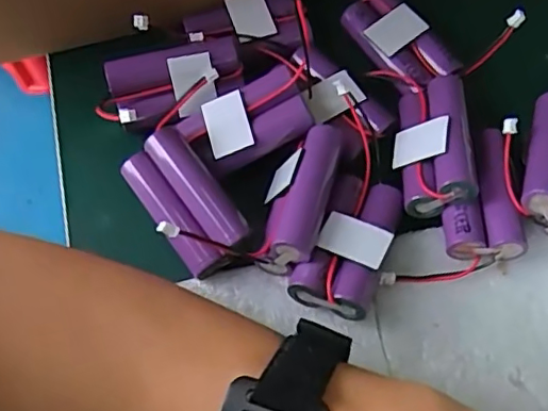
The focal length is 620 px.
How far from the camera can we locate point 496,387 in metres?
0.264

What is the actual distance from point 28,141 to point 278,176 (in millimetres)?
1106

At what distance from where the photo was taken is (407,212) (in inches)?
11.41

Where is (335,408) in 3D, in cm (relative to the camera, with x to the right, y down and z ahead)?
(2.1, 6.8, 20.5)

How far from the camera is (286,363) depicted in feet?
0.711

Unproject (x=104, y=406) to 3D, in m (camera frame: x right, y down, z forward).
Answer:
(-0.058, 0.068, 0.213)

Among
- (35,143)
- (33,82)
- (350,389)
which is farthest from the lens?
(35,143)

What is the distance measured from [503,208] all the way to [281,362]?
12.9 cm

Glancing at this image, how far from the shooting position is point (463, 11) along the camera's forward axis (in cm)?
39.4

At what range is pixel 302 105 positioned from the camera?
0.293 meters

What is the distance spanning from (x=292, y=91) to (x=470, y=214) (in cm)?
10.1

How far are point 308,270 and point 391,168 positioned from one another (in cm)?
6.8

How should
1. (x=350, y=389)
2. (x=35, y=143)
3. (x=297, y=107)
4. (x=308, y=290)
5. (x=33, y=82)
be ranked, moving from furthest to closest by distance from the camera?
(x=35, y=143) > (x=33, y=82) > (x=297, y=107) > (x=308, y=290) > (x=350, y=389)

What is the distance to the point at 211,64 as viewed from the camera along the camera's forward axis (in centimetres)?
30.8

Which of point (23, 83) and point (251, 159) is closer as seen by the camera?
point (251, 159)

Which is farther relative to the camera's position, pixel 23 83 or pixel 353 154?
pixel 23 83

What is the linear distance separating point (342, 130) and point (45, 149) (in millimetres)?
1129

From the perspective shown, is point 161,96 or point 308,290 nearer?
point 308,290

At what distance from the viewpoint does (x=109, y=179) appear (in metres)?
0.323

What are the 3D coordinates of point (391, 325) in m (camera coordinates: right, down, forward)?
(0.052, 0.053, 0.272)

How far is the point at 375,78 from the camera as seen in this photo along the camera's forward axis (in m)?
0.325

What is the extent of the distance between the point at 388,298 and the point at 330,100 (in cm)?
10.1

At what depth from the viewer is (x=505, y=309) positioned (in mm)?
275
